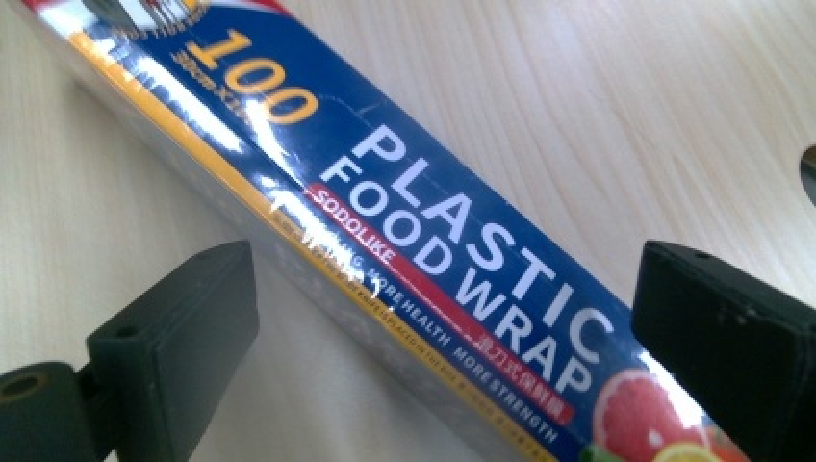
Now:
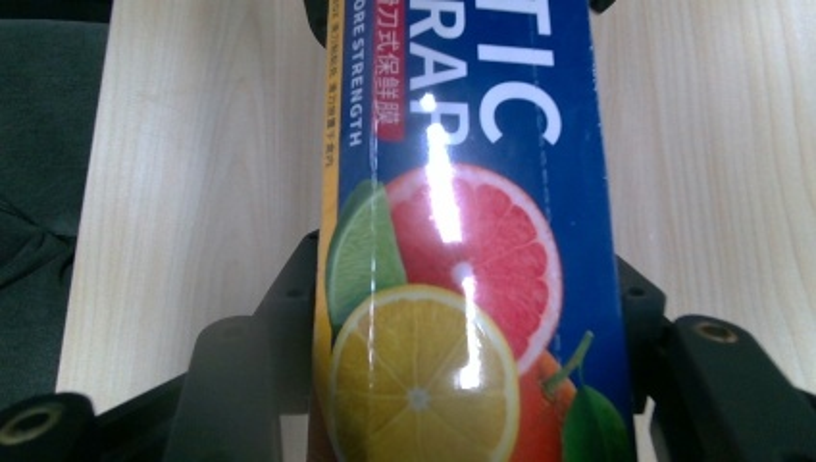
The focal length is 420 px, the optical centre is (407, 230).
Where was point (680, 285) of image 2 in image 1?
hidden
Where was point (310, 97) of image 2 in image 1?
out of view
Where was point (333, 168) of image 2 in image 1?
moved
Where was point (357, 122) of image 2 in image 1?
moved
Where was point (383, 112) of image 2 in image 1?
moved
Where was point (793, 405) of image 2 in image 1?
on the gripper
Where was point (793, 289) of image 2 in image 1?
[565, 225]
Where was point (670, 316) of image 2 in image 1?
hidden
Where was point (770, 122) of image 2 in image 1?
[503, 48]
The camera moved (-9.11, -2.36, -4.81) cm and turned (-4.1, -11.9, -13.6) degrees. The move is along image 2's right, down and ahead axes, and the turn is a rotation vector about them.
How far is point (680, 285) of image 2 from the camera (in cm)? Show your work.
In image 1: hidden, so can't triangulate
Depth by eye ≈ 20.5 cm
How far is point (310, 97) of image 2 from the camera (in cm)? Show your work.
In image 1: out of view, so can't triangulate
Depth by eye ≈ 21.4 cm
